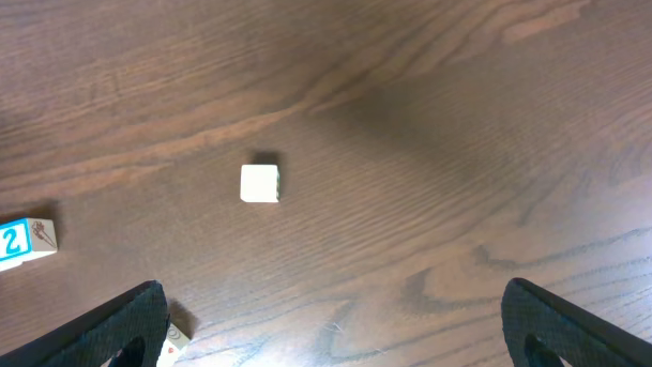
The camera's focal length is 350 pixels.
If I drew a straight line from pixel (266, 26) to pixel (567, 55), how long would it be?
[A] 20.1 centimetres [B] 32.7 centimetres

[B] 32.7 centimetres

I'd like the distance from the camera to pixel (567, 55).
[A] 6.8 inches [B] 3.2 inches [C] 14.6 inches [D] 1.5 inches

[C] 14.6 inches

